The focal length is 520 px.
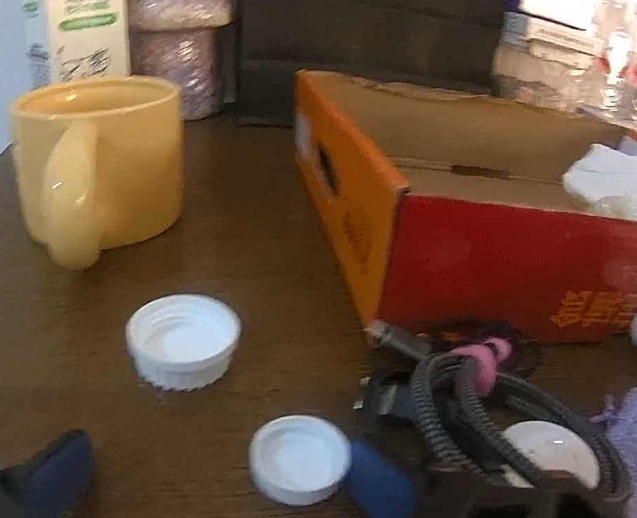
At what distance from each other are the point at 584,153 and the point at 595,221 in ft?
0.980

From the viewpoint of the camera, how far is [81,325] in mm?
206

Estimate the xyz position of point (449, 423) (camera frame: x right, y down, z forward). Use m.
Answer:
(0.042, 0.049, 0.151)

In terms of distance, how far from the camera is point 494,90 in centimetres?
52.8

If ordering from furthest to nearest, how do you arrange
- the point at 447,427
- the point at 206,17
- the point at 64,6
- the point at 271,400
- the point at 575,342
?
1. the point at 206,17
2. the point at 64,6
3. the point at 575,342
4. the point at 271,400
5. the point at 447,427

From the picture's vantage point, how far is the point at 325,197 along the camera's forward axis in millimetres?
299

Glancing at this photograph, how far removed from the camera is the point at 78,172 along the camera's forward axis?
20.0 cm

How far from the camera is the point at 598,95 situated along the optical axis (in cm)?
60.2

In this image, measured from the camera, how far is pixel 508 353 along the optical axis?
0.200 m

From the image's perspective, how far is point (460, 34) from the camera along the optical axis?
47.7cm

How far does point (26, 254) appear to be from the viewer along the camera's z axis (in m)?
0.250

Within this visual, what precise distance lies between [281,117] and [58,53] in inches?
8.64

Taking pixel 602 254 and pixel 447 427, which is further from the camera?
pixel 602 254

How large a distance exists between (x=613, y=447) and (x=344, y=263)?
15.4 centimetres

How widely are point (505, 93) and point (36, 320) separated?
0.504 m

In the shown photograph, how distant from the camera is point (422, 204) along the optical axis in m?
0.181

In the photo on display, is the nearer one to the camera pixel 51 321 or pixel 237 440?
pixel 237 440

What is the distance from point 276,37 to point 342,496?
42.2cm

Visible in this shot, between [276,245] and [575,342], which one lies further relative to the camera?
[276,245]

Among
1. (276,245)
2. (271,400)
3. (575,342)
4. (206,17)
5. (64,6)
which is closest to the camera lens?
(271,400)

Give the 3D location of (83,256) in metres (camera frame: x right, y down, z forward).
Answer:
(-0.104, -0.002, 0.215)

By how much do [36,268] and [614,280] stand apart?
0.287m

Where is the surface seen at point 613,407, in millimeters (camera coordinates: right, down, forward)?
(132, 59, 194)
